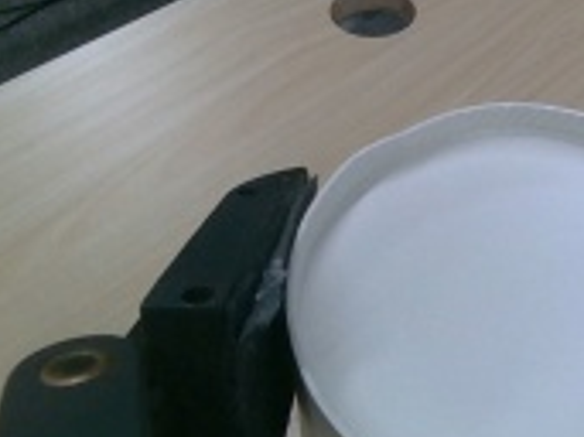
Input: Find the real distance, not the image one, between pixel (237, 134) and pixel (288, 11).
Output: about 3.9 inches
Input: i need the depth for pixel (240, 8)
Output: about 17.1 inches
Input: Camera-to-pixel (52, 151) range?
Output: about 14.6 inches
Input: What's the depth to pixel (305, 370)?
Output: about 3.0 inches
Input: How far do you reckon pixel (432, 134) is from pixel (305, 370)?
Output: about 1.3 inches
